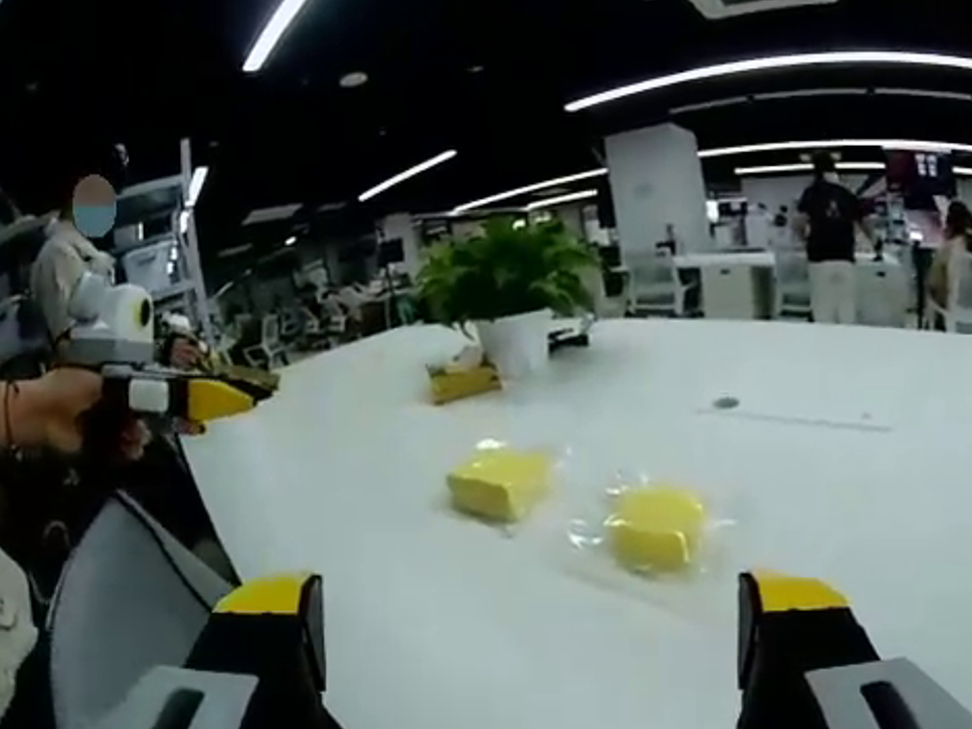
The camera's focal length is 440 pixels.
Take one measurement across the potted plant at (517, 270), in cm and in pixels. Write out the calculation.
Actual size ≈ 27.1 cm
Edges: (474, 323), (558, 221)
Size in the image = √((558 − 474)² + (323 − 221)²) = 132 px
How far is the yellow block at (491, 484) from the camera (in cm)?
45.3
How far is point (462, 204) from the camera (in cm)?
568.3
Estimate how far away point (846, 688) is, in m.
0.049
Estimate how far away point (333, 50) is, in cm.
224.2
